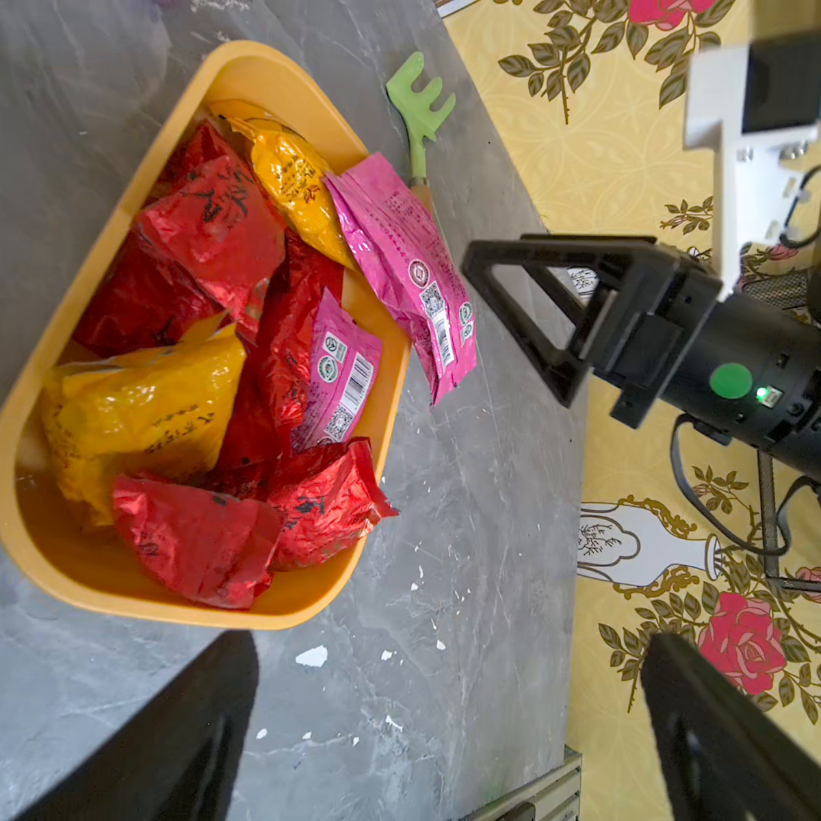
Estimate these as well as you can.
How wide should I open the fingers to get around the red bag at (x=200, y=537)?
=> 53 millimetres
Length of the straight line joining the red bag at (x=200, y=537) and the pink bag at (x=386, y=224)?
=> 171 millimetres
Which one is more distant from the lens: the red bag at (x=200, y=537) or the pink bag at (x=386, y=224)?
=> The pink bag
